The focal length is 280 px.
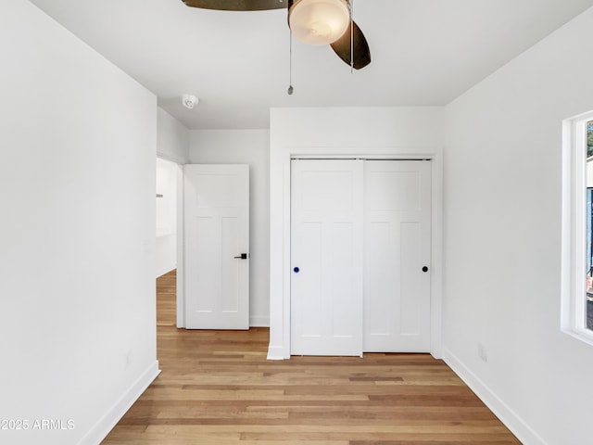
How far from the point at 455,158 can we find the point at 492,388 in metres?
1.89

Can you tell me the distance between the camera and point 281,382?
2412 mm

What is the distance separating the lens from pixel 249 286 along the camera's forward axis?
11.7ft

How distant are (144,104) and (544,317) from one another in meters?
3.20

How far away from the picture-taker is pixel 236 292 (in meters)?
3.46

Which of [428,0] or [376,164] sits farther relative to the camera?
[376,164]

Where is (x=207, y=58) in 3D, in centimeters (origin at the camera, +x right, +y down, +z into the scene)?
(-60, -109, 188)

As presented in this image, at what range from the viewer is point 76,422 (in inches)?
63.6

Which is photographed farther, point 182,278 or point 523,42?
point 182,278

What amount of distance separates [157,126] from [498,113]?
9.45 feet

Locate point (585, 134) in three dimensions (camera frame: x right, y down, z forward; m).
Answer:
(1.58, -0.48, 1.54)

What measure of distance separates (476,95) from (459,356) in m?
2.24

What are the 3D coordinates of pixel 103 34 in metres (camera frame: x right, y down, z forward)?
(-1.11, -1.08, 1.62)

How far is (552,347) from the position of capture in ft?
5.31

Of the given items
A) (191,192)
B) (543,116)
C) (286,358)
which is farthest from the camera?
(191,192)

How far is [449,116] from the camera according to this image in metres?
2.68

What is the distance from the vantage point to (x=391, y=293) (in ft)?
9.48

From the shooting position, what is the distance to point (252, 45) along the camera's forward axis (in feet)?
5.64

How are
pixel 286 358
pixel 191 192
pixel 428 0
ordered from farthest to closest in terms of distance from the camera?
pixel 191 192 → pixel 286 358 → pixel 428 0

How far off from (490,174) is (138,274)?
284cm

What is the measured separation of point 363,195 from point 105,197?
2189 mm

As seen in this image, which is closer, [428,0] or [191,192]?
[428,0]

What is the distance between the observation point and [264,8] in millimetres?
1084
